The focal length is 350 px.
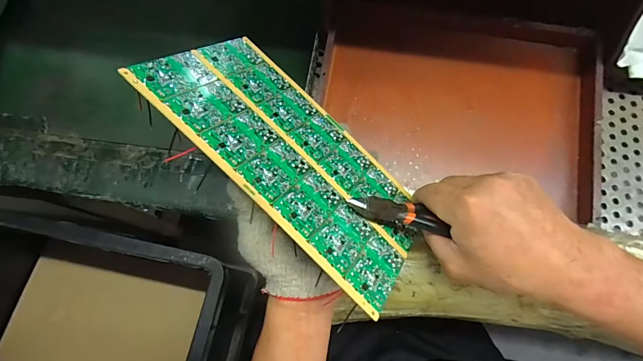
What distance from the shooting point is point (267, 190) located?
0.872 feet

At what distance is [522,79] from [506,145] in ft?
0.265

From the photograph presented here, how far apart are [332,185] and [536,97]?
29.1 centimetres

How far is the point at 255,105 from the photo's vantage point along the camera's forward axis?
1.041ft

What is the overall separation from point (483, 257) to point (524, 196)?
0.185 feet

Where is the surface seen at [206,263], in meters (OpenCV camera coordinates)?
(-0.145, 0.105, 0.439)

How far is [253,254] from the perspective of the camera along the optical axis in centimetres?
29.0

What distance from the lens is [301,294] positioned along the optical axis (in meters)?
0.305

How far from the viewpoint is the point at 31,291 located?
63.4 centimetres

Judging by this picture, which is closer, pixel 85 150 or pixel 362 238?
pixel 362 238

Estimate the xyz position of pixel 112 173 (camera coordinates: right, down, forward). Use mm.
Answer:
(-262, -8, 436)

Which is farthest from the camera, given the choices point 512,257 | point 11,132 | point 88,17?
point 88,17

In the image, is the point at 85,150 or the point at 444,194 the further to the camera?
the point at 85,150

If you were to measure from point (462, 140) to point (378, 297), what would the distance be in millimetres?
240

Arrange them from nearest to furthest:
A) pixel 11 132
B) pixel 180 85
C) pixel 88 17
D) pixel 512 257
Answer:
pixel 512 257 < pixel 180 85 < pixel 11 132 < pixel 88 17

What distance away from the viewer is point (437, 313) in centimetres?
37.0

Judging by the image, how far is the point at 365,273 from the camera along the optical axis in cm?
27.2

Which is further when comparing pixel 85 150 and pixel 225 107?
pixel 85 150

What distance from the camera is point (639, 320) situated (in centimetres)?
23.9

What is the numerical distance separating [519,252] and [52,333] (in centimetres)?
75.4

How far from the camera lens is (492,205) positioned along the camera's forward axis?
0.835 ft

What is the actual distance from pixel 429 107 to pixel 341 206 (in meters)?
0.201

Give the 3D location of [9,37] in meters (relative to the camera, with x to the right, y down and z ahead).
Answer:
(-0.454, -0.208, 0.506)
